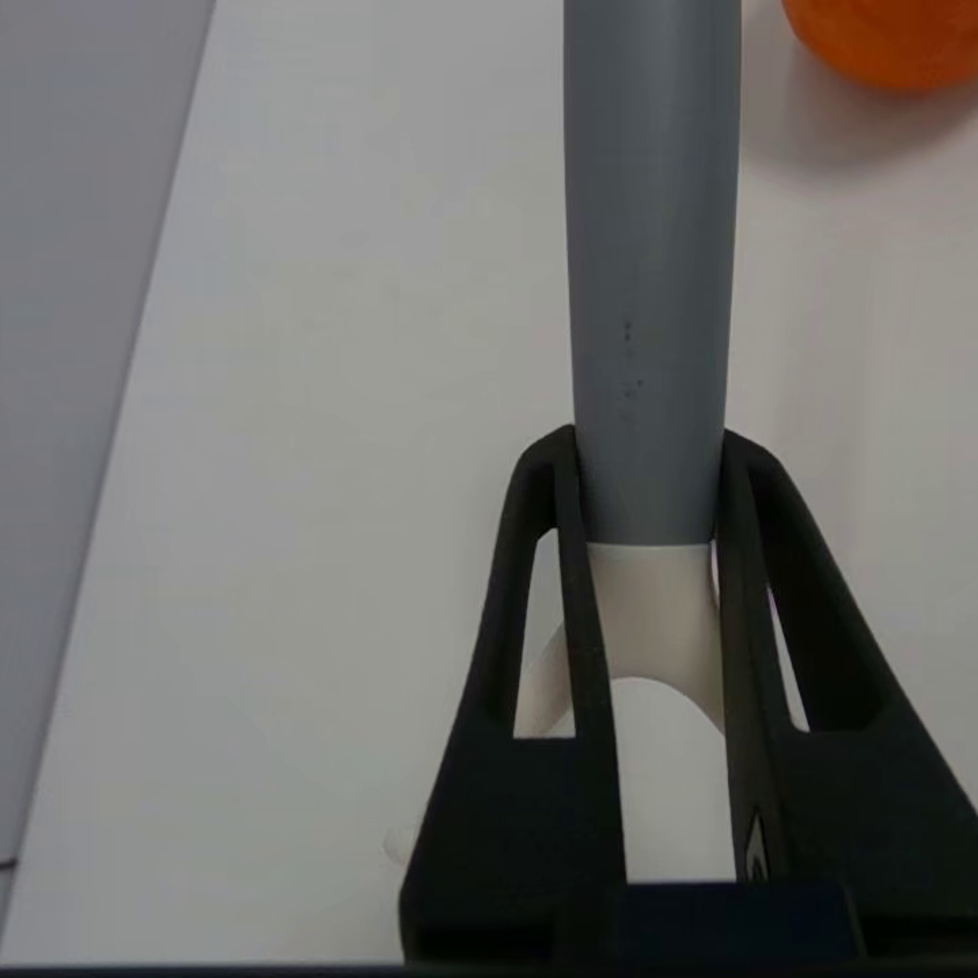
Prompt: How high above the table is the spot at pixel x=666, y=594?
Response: 5.2 inches.

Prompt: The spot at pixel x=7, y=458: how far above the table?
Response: 1.5 inches.

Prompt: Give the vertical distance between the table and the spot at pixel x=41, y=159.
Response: 1.9 inches.

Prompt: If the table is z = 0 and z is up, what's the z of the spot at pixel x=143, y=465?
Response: 0.0 inches.

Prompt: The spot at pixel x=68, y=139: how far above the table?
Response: 1.7 inches.

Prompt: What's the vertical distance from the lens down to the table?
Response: 9.6 inches.

